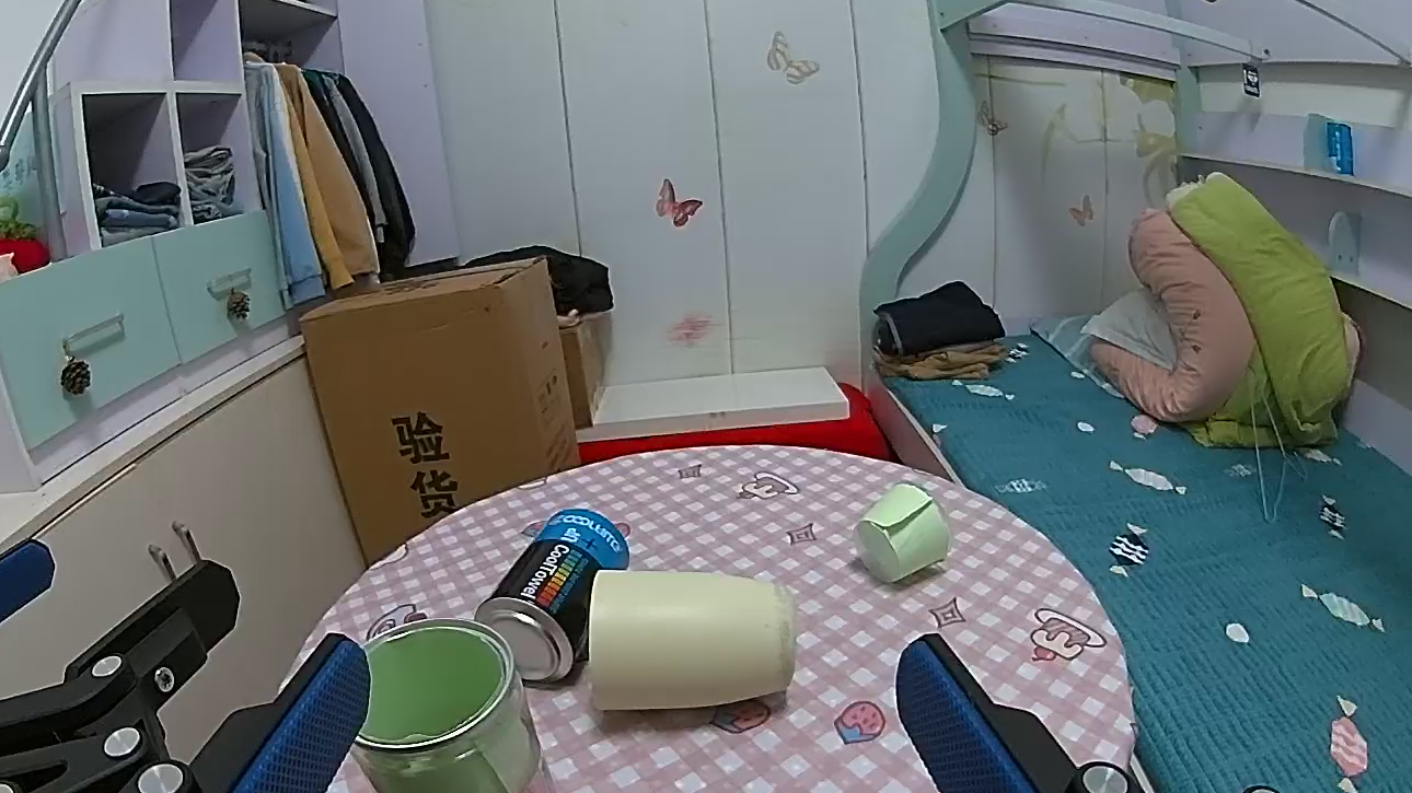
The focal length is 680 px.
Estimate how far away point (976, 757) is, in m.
0.078
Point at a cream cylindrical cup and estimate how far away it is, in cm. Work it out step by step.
Location: (671, 637)
Edge pixels: (589, 640), (794, 640)
Apparent size = 794 - 589 = 205 px
Physical size ≈ 10.5 cm
Depth = focal length · physical size / apparent size = 680 · 10.5 / 205 = 34.8 cm
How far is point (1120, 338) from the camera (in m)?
1.338
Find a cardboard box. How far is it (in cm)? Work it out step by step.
Location: (579, 336)
Edge pixels: (581, 317), (588, 426)
Apparent size = √((588 - 581)² + (426 - 317)²) = 109 px
Physical size ≈ 27.8 cm
Depth = focal length · physical size / apparent size = 680 · 27.8 / 109 = 173.4 cm
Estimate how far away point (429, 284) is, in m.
1.279
